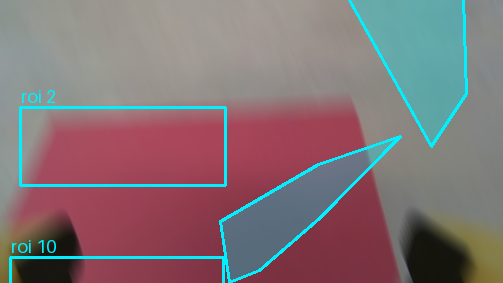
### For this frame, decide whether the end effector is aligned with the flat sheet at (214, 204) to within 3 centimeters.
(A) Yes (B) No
(B)

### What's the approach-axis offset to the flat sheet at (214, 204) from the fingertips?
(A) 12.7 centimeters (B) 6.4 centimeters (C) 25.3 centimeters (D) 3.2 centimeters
(B)

